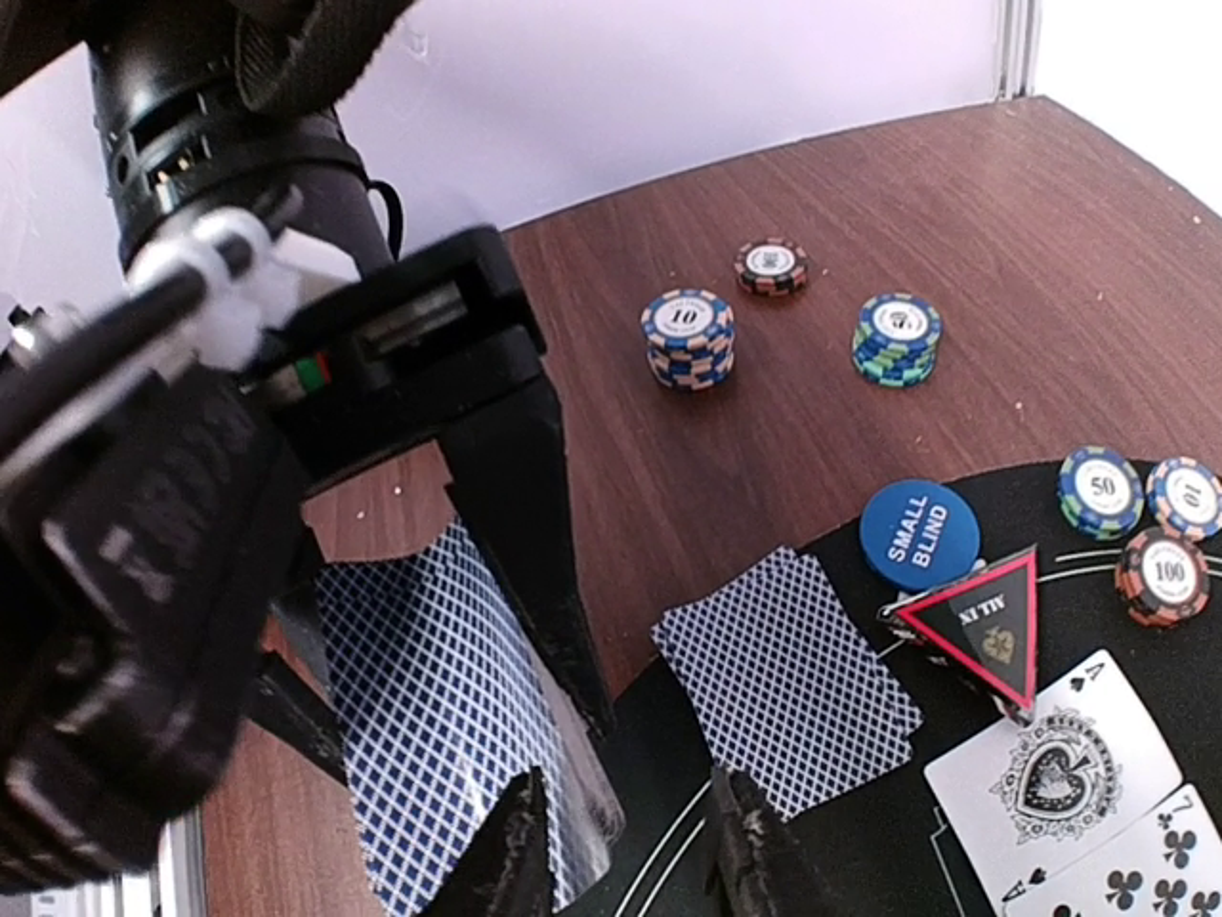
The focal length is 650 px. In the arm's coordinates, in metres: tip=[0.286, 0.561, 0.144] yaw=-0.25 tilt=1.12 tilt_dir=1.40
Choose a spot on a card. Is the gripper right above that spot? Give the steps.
Card: pixel (1033, 797)
Spot straight below the gripper: (698, 856)
Error right in the picture: about 0.114 m
Error up in the picture: about 0.000 m
Picture right, in the arm's axes = (cos(yaw), sin(yaw)) = (cos(-0.25), sin(-0.25)) = (0.969, -0.247)
Picture up, in the arm's axes = (-sin(yaw), cos(yaw)) = (0.247, 0.969)
Move = error right * picture right + error up * picture up = 0.114 * (0.969, -0.247) + 0.000 * (0.247, 0.969) = (0.110, -0.028) m
Target = tip + move = (0.286, 0.561) + (0.110, -0.028) = (0.396, 0.533) m
Length of the move = sqrt(0.110^2 + (-0.028)^2) = 0.114 m
Lined up (within 0.02 m)? 0.114 >= 0.02, so no
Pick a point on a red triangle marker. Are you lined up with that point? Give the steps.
Red triangle marker: pixel (982, 621)
Spot straight below the gripper: (698, 856)
Error right in the picture: about 0.106 m
Error up in the picture: about 0.063 m
Picture right, in the arm's axes = (cos(yaw), sin(yaw)) = (cos(-0.25), sin(-0.25)) = (0.969, -0.247)
Picture up, in the arm's axes = (-sin(yaw), cos(yaw)) = (0.247, 0.969)
Move = error right * picture right + error up * picture up = 0.106 * (0.969, -0.247) + 0.063 * (0.247, 0.969) = (0.118, 0.035) m
Target = tip + move = (0.286, 0.561) + (0.118, 0.035) = (0.404, 0.596) m
Length of the move = sqrt(0.118^2 + 0.035^2) = 0.123 m
Lined up (within 0.02 m)? 0.123 >= 0.02, so no
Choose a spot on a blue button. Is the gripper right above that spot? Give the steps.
Blue button: pixel (919, 526)
Spot straight below the gripper: (698, 856)
Error right in the picture: about 0.094 m
Error up in the picture: about 0.109 m
Picture right, in the arm's axes = (cos(yaw), sin(yaw)) = (cos(-0.25), sin(-0.25)) = (0.969, -0.247)
Picture up, in the arm's axes = (-sin(yaw), cos(yaw)) = (0.247, 0.969)
Move = error right * picture right + error up * picture up = 0.094 * (0.969, -0.247) + 0.109 * (0.247, 0.969) = (0.118, 0.082) m
Target = tip + move = (0.286, 0.561) + (0.118, 0.082) = (0.404, 0.643) m
Length of the move = sqrt(0.118^2 + 0.082^2) = 0.144 m
Lined up (within 0.02 m)? 0.144 >= 0.02, so no
